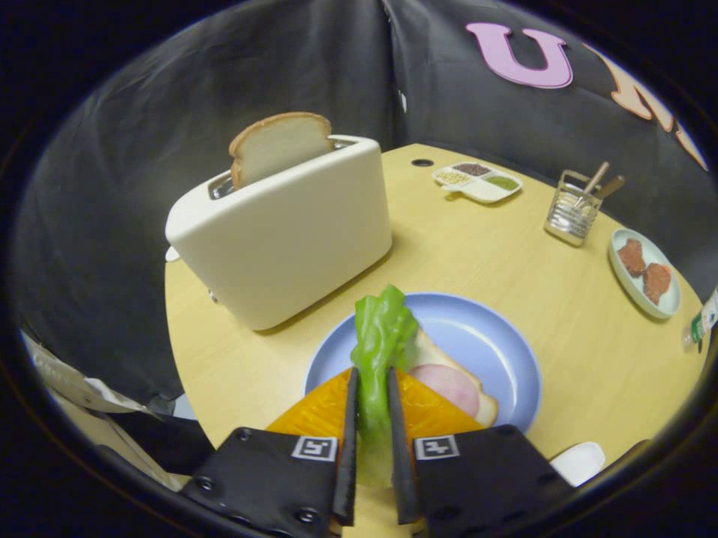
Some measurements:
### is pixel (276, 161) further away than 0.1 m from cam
yes

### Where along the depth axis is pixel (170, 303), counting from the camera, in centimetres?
About 34.8 cm from the camera.

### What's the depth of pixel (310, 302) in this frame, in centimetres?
Roughly 27.5 cm from the viewpoint.

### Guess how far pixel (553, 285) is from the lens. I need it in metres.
The camera is 0.245 m from pixel (553, 285).

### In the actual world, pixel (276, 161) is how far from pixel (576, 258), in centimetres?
~40.9 cm

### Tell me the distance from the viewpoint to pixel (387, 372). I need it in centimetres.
That's 13.0 cm.

